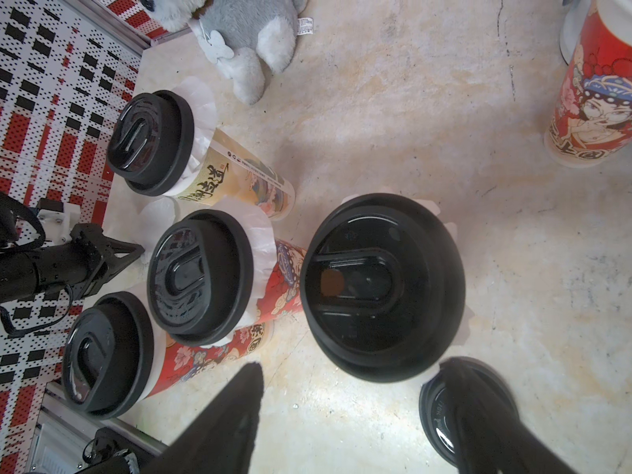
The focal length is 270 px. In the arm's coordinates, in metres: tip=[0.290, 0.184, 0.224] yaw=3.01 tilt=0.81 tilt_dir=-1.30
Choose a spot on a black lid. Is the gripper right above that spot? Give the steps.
Black lid: pixel (382, 279)
Going straight down, the gripper lands at: (375, 369)
Offset right in the picture: about 0.004 m
Offset up in the picture: about 0.038 m
Picture right, in the arm's axes = (cos(yaw), sin(yaw)) = (cos(3.01), sin(3.01)) = (-0.991, 0.131)
Picture up, in the arm's axes = (-sin(yaw), cos(yaw)) = (-0.131, -0.991)
Move = offset right * picture right + offset up * picture up = 0.004 * (-0.991, 0.131) + 0.038 * (-0.131, -0.991) = (-0.009, -0.037) m
New position = tip + move = (0.290, 0.184) + (-0.009, -0.037) = (0.281, 0.147) m
Distance to move = sqrt((-0.009)^2 + (-0.037)^2) = 0.038 m
Lined up (within 0.02 m)? 0.038 >= 0.02, so no
